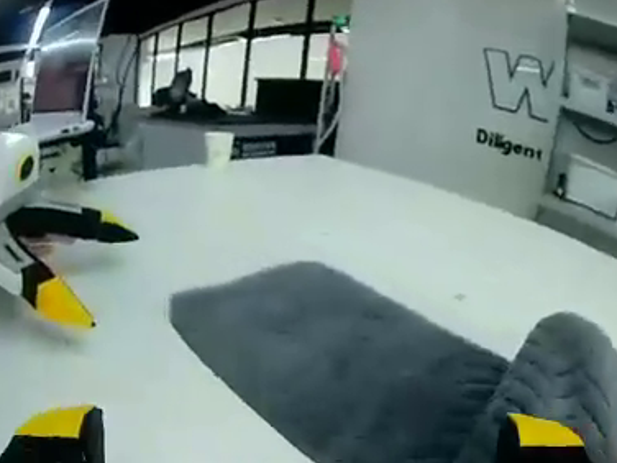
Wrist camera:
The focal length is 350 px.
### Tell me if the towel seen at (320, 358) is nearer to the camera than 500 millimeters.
Yes.

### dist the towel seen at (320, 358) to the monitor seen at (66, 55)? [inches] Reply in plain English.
The vector from the towel seen at (320, 358) to the monitor seen at (66, 55) has a length of 28.9 inches.

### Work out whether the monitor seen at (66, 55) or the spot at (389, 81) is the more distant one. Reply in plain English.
Seen from the camera, of the monitor seen at (66, 55) and the spot at (389, 81) the further one is the spot at (389, 81).

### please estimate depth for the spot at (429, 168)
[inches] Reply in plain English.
Looking through the camera, the spot at (429, 168) is about 101.4 inches away.

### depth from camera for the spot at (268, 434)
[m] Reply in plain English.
The range from the camera to the spot at (268, 434) is 0.176 meters.

